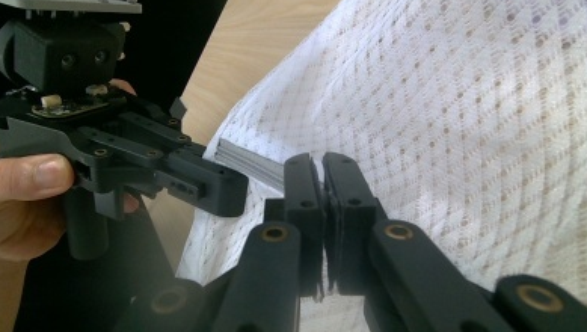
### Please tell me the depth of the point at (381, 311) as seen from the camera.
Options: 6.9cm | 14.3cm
6.9cm

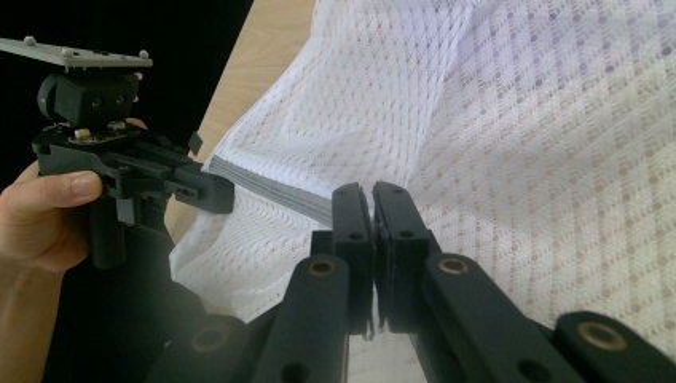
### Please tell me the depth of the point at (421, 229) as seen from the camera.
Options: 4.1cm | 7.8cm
7.8cm

